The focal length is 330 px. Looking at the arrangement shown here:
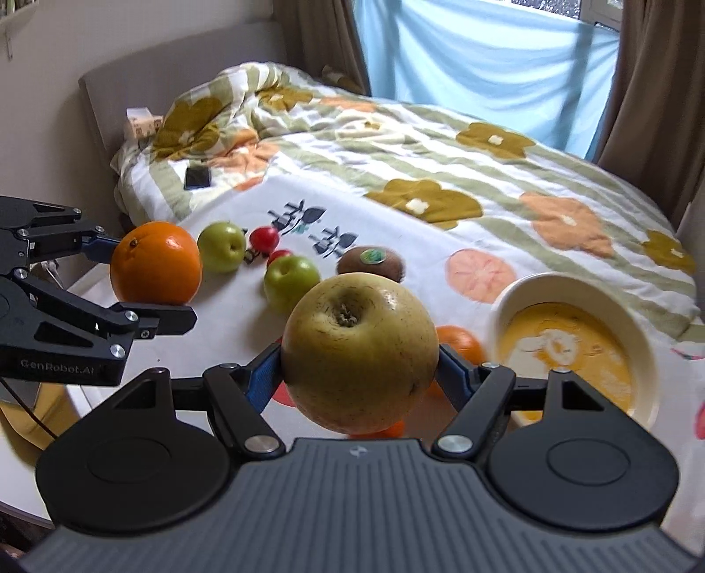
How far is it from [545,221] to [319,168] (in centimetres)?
63.2

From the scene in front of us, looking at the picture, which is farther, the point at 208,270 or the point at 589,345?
the point at 208,270

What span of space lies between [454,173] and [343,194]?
53.6 cm

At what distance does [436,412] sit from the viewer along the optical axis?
234mm

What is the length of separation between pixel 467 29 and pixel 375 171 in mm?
989

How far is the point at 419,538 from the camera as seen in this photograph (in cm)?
3.5

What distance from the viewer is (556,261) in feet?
2.044

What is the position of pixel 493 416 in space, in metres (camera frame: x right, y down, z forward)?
(0.032, 0.034, 0.067)

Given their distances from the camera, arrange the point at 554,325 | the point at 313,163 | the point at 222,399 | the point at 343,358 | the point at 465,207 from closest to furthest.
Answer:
the point at 222,399
the point at 343,358
the point at 554,325
the point at 465,207
the point at 313,163

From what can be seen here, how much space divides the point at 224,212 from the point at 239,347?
0.710ft

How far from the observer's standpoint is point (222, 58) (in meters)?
1.165

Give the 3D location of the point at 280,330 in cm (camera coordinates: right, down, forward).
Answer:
(-6.8, 5.2, 29.0)

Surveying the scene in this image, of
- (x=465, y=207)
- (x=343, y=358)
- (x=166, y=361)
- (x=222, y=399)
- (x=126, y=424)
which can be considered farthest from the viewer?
(x=465, y=207)

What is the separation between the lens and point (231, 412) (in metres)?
0.068

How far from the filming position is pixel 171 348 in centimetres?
26.9

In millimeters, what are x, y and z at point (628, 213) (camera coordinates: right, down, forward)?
(870, -188, 766)

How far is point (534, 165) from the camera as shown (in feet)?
3.003

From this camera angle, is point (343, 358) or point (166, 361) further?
point (166, 361)

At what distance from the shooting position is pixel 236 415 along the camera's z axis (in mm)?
67

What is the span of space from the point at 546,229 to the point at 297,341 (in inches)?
29.85

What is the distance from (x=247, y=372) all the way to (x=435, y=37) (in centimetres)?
167.8

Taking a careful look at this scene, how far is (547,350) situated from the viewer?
26.4 cm

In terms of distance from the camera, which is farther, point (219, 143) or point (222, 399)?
point (219, 143)
